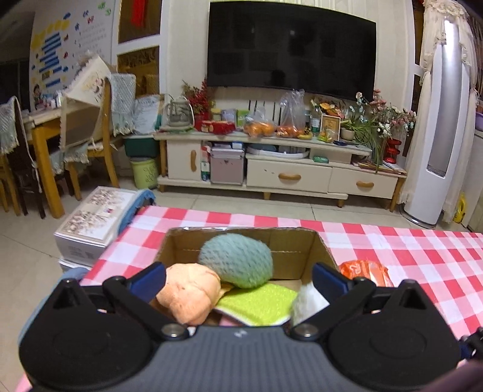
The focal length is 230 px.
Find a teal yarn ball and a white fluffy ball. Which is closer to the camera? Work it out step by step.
Teal yarn ball: pixel (236, 261), depth ≈ 25.9 cm
White fluffy ball: pixel (305, 305), depth ≈ 19.1 cm
Compare the depths: 19.1 < 25.9
Closer: white fluffy ball
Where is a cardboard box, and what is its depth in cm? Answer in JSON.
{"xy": [177, 244], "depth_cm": 30.3}
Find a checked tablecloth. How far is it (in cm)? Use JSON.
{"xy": [407, 256], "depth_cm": 39.3}
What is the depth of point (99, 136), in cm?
117.5
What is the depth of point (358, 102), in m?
1.216
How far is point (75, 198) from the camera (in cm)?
138.7
